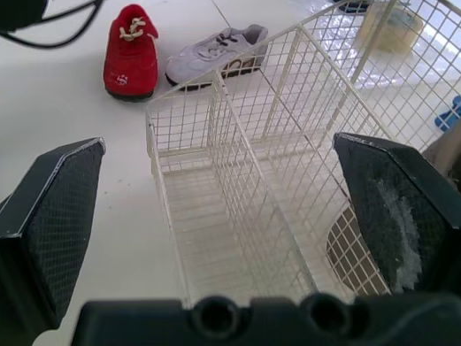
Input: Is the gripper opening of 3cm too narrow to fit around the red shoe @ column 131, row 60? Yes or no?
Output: yes
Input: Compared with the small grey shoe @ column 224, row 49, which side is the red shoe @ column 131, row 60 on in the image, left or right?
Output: left
